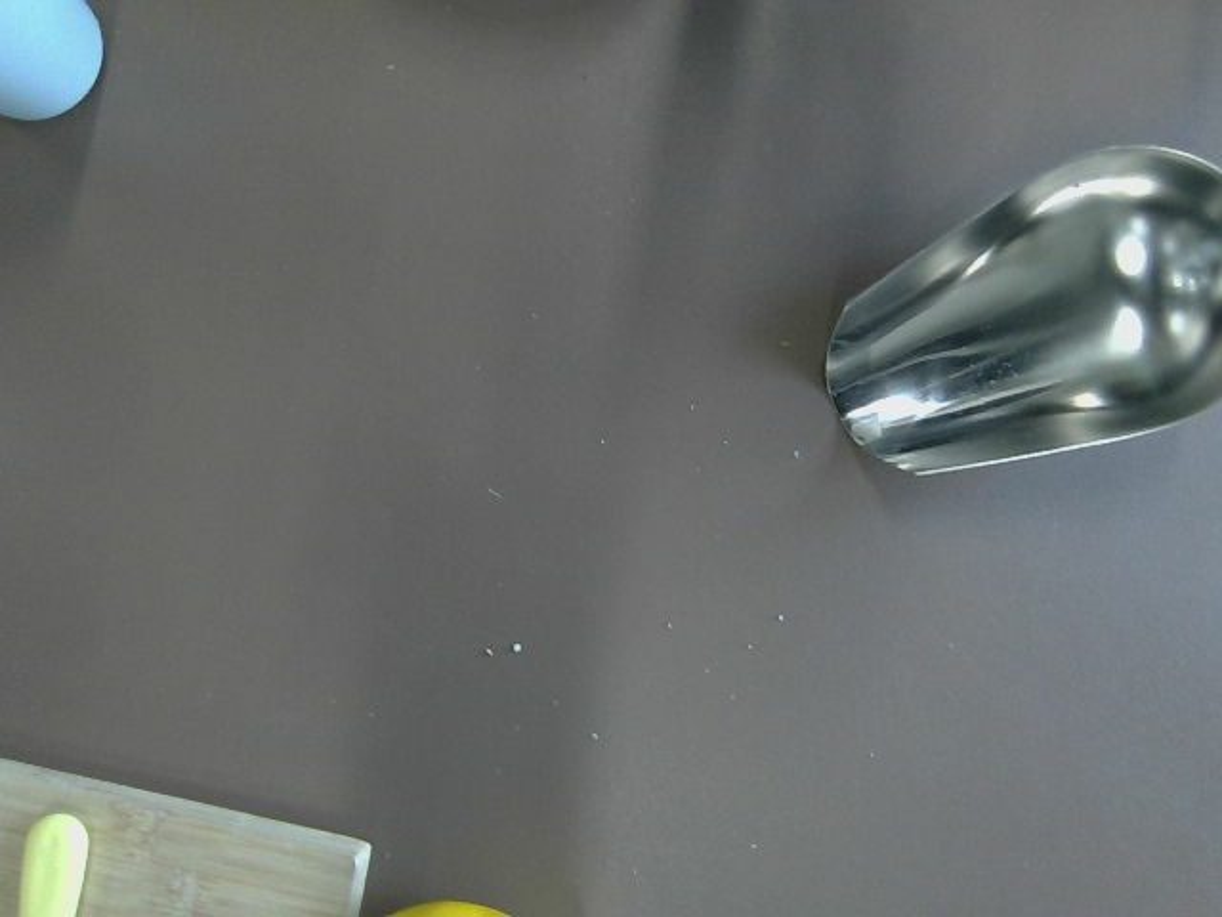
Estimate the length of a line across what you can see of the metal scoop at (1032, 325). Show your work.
True span ≈ 9.2 cm
Opposite edges: (1008, 196), (1056, 450)
Apparent span = √((1056 - 1008)² + (450 - 196)²) = 258 px
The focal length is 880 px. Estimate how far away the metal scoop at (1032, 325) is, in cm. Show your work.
Distance = focal length · true span / apparent span = 880 · 9.2 / 258 = 31.4 cm
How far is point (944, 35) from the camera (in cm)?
34.7
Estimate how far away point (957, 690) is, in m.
0.338
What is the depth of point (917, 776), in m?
0.337
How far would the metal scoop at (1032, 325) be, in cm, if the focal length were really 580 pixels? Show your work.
Distance = focal length · true span / apparent span = 580 · 9.2 / 258 = 20.7 cm
